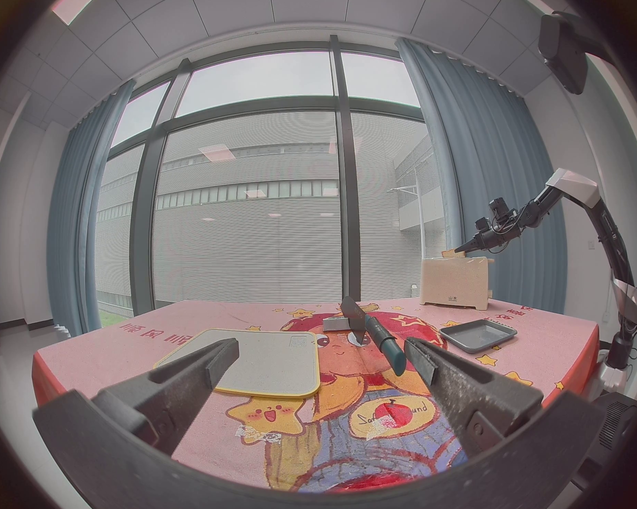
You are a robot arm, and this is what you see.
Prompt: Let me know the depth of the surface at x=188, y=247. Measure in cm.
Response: 107.6

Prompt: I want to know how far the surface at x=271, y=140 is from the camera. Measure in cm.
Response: 108.7

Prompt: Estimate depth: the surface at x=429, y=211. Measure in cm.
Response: 107.3

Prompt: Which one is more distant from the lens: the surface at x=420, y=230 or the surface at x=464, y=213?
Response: surface at x=420, y=230

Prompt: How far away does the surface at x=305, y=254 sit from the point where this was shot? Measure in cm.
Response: 109.4

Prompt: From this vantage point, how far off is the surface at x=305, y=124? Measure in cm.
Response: 109.2

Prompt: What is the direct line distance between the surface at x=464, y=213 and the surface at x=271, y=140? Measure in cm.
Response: 129.6

